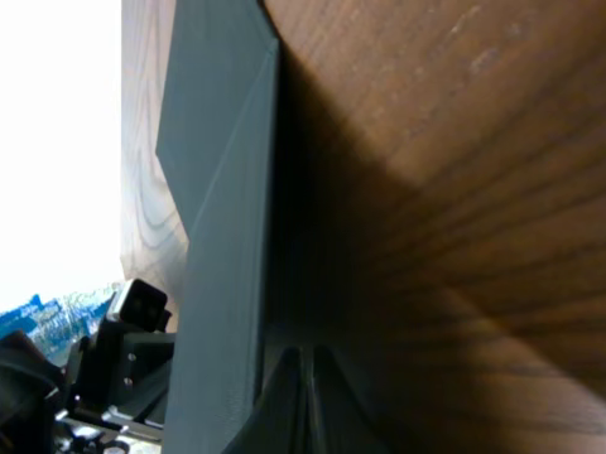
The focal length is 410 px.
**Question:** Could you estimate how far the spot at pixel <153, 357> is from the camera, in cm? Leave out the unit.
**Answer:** 33.3

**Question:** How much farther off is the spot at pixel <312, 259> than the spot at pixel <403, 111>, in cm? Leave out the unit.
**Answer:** 5.4

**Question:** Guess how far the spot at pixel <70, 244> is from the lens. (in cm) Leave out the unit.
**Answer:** 86.5

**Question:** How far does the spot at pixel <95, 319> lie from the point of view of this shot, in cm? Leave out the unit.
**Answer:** 116.6

